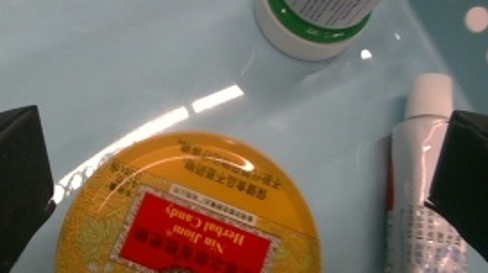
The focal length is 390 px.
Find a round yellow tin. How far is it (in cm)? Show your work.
Pixel: (190, 247)
Opposite edges: (58, 251), (319, 251)
Size in the image = 319 − 58 = 261 px
Actual size ≈ 6.9 cm
Distance = focal length × actual size ÷ size in the image = 390 × 6.9 ÷ 261 = 10.3 cm
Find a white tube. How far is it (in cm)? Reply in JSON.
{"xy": [426, 259], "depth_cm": 11.4}
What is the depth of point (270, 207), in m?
0.107
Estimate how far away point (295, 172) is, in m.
0.135
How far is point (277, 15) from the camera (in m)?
0.131
